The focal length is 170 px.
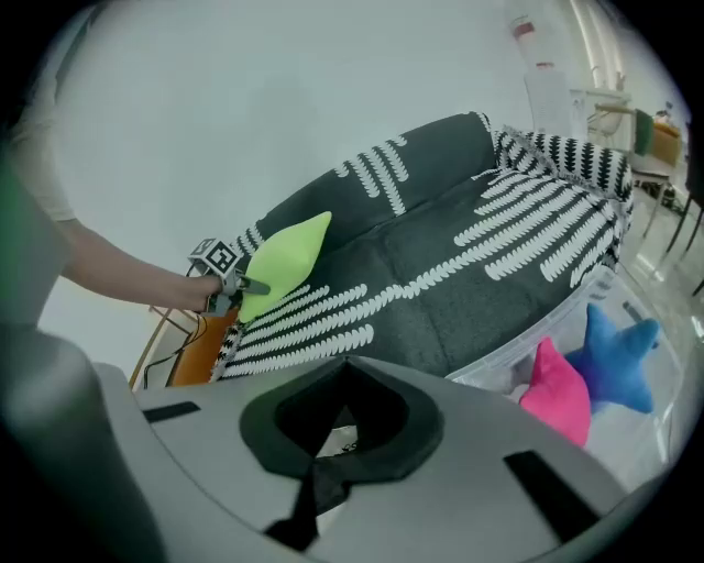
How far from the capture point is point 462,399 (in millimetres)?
53

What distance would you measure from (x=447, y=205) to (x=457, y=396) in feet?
2.116

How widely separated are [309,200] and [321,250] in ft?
0.686

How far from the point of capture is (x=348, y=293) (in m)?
0.476

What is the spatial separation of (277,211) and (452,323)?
28.78 inches

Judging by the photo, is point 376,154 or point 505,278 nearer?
point 505,278

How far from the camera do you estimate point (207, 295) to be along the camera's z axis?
0.277 m

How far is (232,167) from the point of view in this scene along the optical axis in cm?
53.3

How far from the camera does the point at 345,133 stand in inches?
21.18

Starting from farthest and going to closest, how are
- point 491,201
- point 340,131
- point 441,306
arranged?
point 340,131, point 491,201, point 441,306

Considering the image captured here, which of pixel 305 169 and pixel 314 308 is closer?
pixel 314 308

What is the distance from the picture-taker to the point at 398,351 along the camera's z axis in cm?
31.6

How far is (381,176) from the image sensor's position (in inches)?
23.03

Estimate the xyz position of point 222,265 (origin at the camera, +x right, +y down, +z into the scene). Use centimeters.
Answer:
(-26.4, -2.7, 28.9)

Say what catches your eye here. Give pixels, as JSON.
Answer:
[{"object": "green pillow", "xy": [279, 261]}]

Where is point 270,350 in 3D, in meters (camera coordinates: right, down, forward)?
(-0.263, 0.226, 0.474)

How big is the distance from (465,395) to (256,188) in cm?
84.4

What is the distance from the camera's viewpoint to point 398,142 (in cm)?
53.8
